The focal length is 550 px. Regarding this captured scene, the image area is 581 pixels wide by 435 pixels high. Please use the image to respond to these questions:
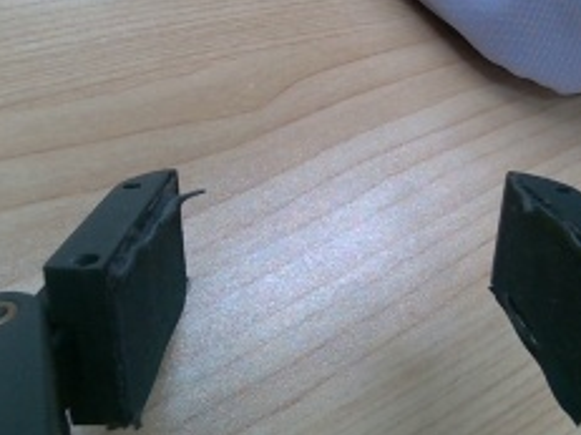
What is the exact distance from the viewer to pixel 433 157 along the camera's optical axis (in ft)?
0.481

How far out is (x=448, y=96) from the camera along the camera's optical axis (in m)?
0.160

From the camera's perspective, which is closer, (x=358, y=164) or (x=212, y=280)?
(x=212, y=280)

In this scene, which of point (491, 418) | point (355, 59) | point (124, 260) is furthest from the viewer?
point (355, 59)

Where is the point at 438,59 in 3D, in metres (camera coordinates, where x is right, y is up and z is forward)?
(0.046, 0.049, 0.167)

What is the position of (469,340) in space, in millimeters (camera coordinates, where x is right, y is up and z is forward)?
(40, -28, 121)

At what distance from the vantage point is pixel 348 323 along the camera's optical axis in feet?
0.383

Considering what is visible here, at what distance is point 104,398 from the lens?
0.232ft

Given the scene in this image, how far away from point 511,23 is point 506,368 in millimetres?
95

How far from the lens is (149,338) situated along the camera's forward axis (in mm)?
79

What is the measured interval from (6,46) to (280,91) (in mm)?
68

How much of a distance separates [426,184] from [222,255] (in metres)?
0.057

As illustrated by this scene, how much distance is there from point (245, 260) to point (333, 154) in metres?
0.038

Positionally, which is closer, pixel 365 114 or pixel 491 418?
pixel 491 418

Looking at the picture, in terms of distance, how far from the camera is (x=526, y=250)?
0.274ft

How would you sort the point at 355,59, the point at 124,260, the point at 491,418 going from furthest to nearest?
the point at 355,59 > the point at 491,418 > the point at 124,260

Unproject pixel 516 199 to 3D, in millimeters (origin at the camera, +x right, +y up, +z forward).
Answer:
(36, 3, 86)

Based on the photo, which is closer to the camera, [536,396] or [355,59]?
[536,396]

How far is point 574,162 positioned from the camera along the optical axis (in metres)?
0.158

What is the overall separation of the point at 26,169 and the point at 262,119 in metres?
0.056

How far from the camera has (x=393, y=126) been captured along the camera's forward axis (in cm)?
14.9

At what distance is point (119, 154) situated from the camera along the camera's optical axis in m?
0.125

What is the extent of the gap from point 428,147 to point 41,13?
0.107 metres
